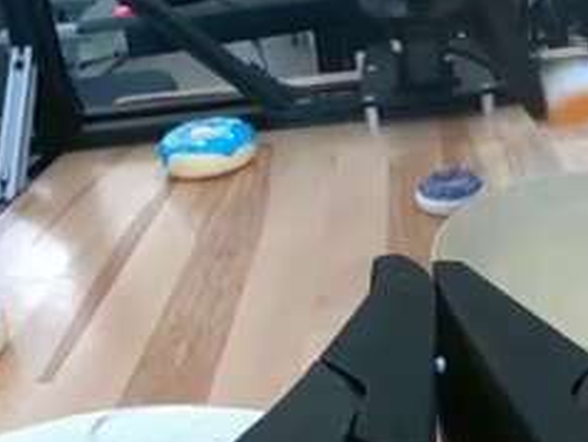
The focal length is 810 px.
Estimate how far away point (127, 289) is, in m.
0.514
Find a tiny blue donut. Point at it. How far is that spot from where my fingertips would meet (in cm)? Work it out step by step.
Where the fingertips would meet: at (428, 292), depth ≈ 10.9 cm
Tiny blue donut: at (209, 147), depth ≈ 67.4 cm
Ahead = object depth − fingertip depth = 67.4 − 10.9 = 56.5 cm
Right of the fingertips ≈ -12.8 cm
Down from the fingertips ≈ -2.4 cm
Distance = √(ahead² + right² + down²) = √(56.5² + (-12.8)² + (-2.4)²) = 58.0 cm
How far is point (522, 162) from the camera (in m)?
0.624
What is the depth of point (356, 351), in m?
0.077
